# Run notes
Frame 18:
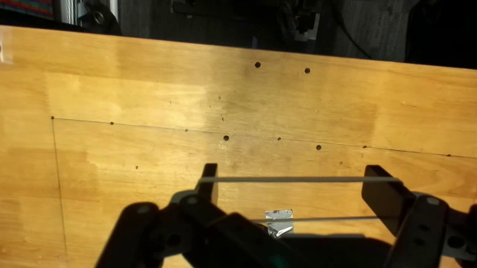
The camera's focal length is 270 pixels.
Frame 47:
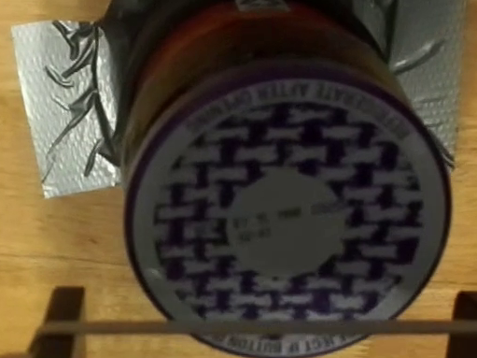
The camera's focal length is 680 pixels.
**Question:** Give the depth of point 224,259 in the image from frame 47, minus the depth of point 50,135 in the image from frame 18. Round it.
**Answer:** -34 cm

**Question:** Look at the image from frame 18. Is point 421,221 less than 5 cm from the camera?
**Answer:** no

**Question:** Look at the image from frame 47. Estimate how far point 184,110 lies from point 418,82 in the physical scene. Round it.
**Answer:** roughly 16 cm

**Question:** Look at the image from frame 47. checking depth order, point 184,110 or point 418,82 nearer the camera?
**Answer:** point 184,110

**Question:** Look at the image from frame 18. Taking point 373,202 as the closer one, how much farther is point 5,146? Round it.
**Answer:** roughly 34 cm

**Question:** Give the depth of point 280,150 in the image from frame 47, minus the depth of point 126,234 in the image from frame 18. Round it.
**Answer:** 4 cm

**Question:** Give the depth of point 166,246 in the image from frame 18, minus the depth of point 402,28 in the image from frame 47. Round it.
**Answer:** -15 cm

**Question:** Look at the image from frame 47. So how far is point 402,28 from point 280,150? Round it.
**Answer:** roughly 15 cm

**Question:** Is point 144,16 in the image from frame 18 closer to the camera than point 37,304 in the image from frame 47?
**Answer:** no

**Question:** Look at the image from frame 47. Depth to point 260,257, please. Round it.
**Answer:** roughly 14 cm

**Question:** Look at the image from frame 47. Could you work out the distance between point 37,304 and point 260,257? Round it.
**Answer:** roughly 19 cm

